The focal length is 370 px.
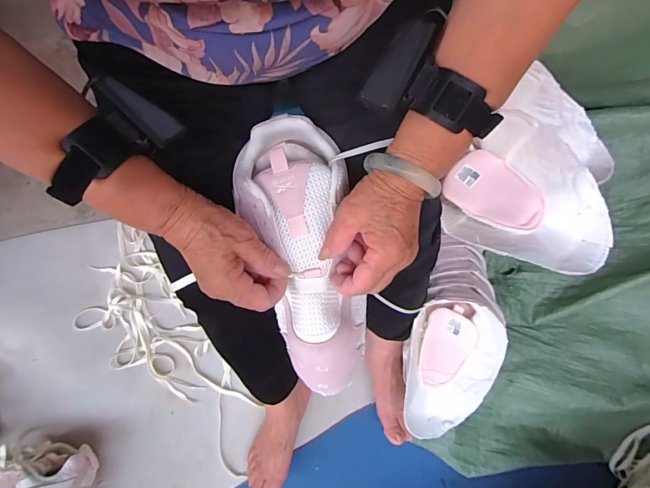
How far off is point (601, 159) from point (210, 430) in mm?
764

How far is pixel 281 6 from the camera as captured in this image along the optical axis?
0.268 metres

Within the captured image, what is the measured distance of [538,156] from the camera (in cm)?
45.4

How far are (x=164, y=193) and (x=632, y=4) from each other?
1.990 feet

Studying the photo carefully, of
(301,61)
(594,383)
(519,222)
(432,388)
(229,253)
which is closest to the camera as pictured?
(229,253)

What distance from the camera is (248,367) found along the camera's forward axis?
0.599 m

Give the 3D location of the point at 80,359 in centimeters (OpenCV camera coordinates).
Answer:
(-43.9, 20.6, 66.4)

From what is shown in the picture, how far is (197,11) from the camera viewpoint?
263 mm

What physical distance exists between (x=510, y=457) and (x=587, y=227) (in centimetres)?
45.7

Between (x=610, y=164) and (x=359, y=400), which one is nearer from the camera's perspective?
(x=610, y=164)

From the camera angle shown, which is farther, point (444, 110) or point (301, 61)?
point (301, 61)

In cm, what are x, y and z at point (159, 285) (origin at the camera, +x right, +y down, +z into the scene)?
(-31.2, 7.7, 69.7)

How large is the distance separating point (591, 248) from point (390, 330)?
0.922 ft

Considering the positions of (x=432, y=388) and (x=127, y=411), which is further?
(x=127, y=411)

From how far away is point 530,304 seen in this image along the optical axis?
2.362ft

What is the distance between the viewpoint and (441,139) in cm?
27.5

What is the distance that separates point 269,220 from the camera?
1.099 ft

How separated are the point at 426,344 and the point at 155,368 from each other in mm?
481

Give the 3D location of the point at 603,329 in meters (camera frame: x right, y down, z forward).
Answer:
(0.503, 0.152, 0.697)

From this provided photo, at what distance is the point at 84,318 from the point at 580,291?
0.890m

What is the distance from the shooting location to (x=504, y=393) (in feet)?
2.292

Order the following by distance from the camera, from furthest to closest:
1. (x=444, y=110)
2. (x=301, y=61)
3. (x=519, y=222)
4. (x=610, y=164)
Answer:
1. (x=610, y=164)
2. (x=519, y=222)
3. (x=301, y=61)
4. (x=444, y=110)

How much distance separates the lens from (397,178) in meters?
0.286
